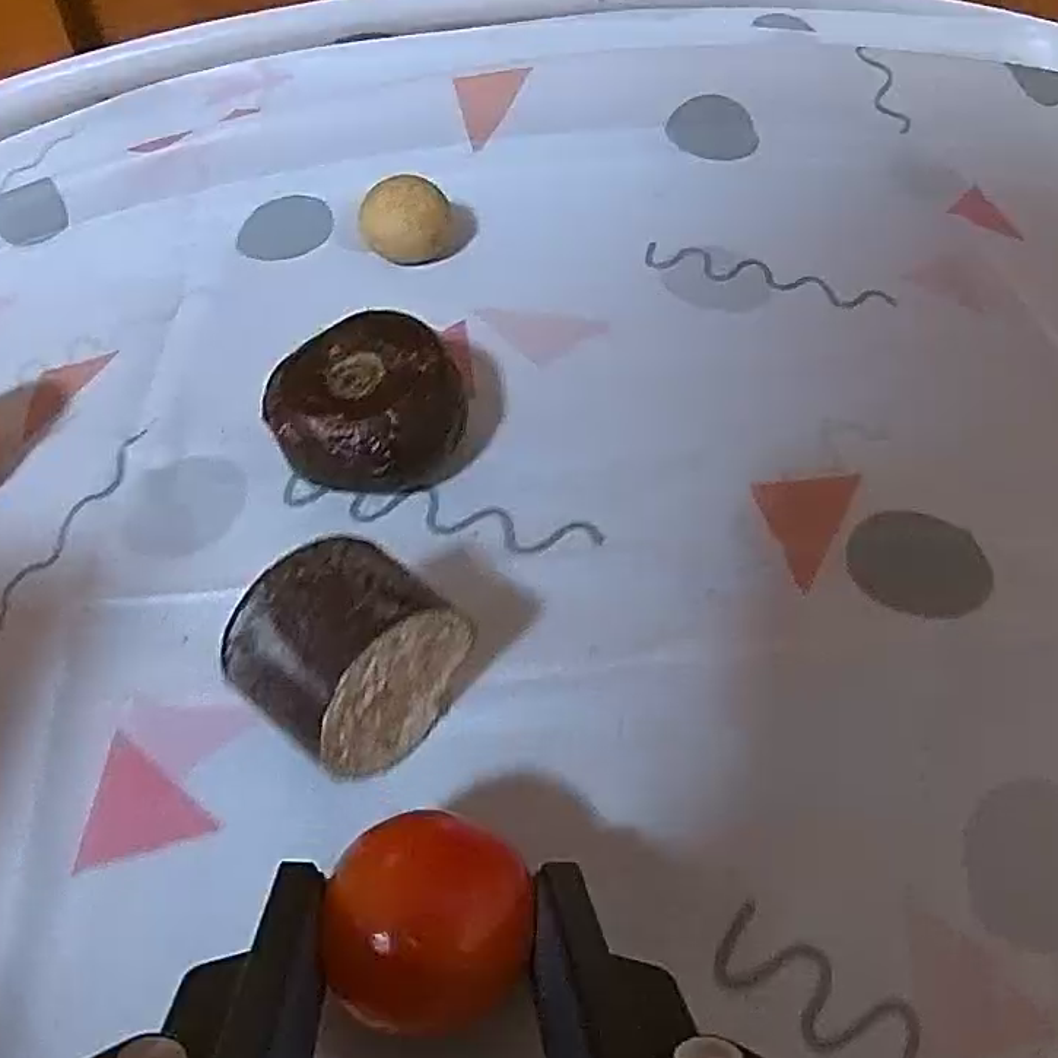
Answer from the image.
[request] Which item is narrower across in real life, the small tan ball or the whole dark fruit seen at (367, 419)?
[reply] The small tan ball
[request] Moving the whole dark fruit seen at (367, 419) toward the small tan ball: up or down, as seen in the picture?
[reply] Up
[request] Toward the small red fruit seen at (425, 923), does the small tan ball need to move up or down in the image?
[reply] Down
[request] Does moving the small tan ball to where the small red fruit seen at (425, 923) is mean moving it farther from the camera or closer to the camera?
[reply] Closer
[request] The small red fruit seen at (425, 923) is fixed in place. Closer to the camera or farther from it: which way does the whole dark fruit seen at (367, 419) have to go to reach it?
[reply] Closer
